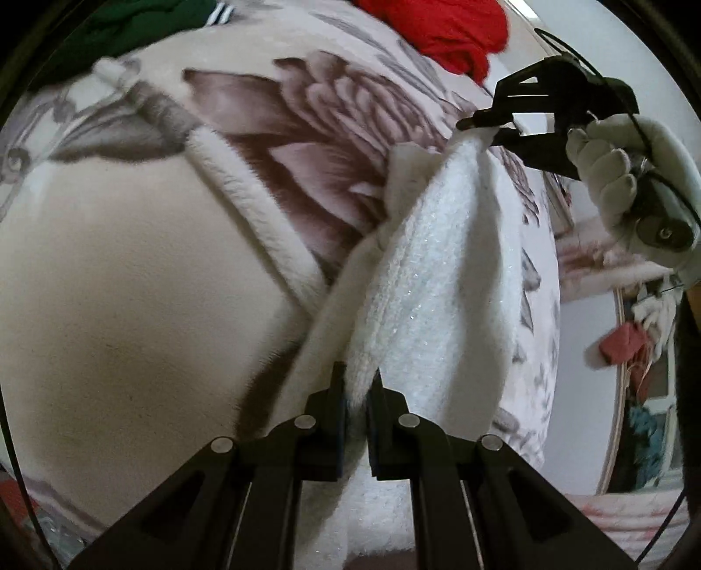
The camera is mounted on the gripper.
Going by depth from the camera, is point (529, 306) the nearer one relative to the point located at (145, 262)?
no

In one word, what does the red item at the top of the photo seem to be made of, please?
Fabric

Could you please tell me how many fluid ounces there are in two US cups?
16 fluid ounces

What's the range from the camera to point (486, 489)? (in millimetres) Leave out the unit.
48

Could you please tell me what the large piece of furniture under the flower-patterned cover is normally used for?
Sleeping or resting

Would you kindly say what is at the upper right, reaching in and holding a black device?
A white-gloved hand

